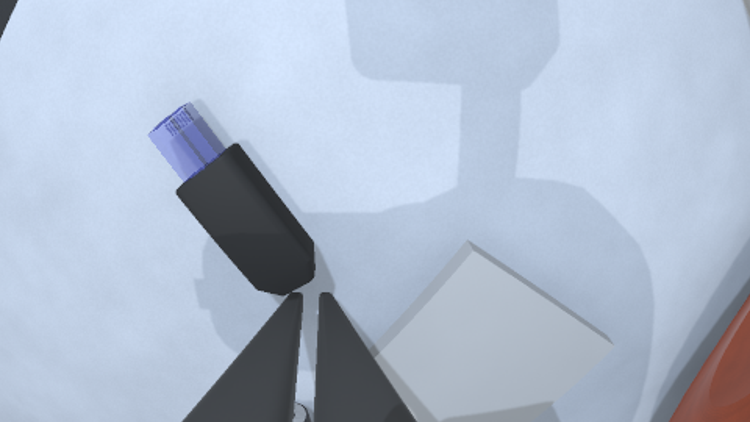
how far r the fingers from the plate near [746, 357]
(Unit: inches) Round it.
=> ~9 inches.
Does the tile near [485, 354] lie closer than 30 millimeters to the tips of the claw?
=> No.
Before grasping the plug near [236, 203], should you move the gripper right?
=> No.
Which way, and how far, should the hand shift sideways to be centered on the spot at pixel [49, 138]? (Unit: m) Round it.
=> Left by 0.08 meters.
